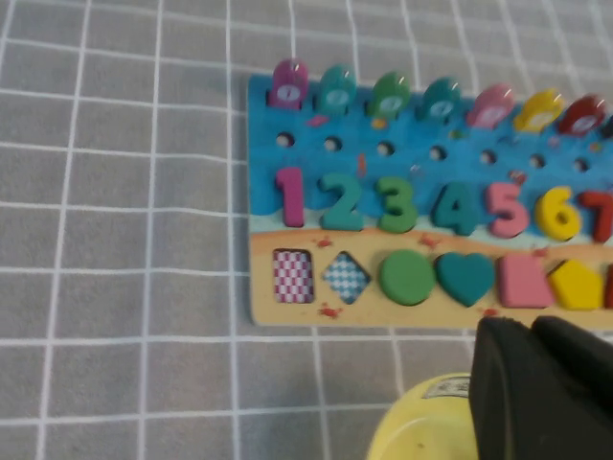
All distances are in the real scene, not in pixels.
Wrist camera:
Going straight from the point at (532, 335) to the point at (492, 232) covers 31.4 cm.
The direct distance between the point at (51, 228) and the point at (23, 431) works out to 11.3 cm.
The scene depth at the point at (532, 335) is 10.4 cm.
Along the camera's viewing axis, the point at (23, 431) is 28.8 cm out.
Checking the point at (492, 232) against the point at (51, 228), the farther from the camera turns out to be the point at (492, 232).
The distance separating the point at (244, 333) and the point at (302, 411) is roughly 5.4 cm.
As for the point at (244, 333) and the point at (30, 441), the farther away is the point at (244, 333).
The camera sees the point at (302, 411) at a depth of 32.3 cm.
